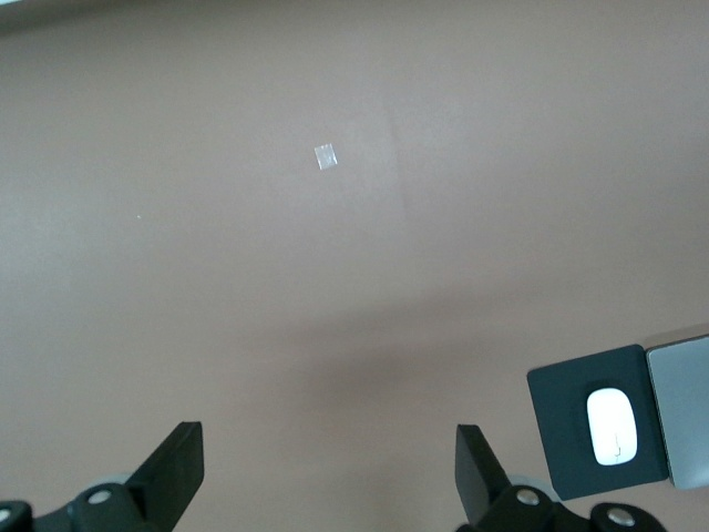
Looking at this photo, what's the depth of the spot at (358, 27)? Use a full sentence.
The range from the camera to the spot at (358, 27) is 55.4 cm.
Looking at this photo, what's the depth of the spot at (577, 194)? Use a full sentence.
The range from the camera to the spot at (577, 194) is 56.7 cm.
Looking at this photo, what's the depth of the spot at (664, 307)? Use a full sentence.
The range from the camera to the spot at (664, 307) is 58.0 cm.
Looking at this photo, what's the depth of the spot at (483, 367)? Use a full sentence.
The range from the camera to the spot at (483, 367) is 60.7 cm.
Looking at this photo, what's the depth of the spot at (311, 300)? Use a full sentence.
The range from the camera to the spot at (311, 300) is 60.9 cm.
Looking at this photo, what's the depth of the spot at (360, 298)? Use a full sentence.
The range from the camera to the spot at (360, 298) is 60.4 cm.
